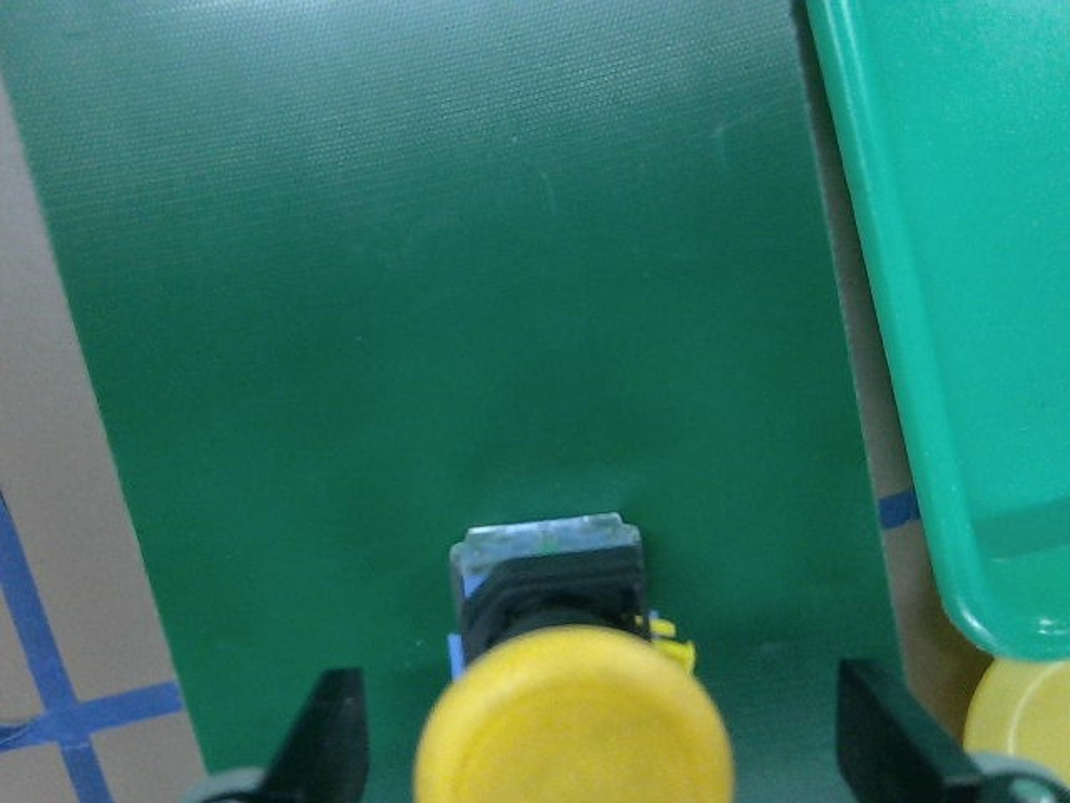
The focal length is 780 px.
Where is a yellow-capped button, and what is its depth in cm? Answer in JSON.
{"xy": [570, 715], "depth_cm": 11.6}
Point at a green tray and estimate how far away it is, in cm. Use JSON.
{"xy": [948, 92], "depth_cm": 21.4}
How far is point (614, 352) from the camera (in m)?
0.155
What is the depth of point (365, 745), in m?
0.146
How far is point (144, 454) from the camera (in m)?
0.154
